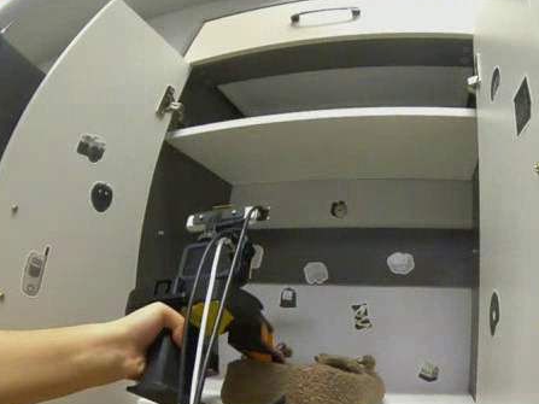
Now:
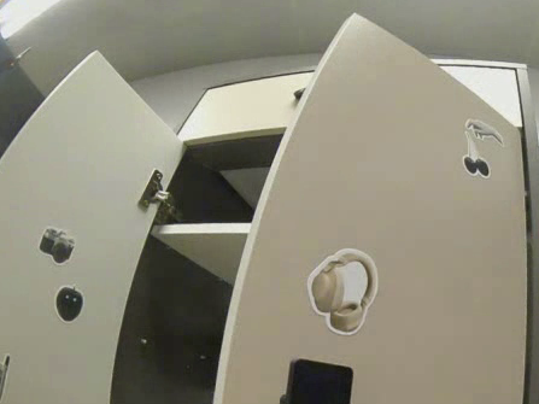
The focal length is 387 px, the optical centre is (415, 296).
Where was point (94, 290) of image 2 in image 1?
[122, 184]
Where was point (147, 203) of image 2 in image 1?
[163, 112]
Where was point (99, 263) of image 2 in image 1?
[126, 162]
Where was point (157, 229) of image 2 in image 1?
[171, 133]
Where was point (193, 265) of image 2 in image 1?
[195, 164]
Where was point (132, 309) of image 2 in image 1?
[151, 203]
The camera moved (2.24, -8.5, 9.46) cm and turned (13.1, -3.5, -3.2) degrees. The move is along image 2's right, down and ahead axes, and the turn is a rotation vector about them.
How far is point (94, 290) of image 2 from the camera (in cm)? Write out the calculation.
In image 1: (122, 184)
Lens distortion: too large to triangulate
Depth ≈ 33.6 cm
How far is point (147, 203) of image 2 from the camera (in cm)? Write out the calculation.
In image 1: (163, 112)
Lens distortion: too large to triangulate
Depth ≈ 40.9 cm
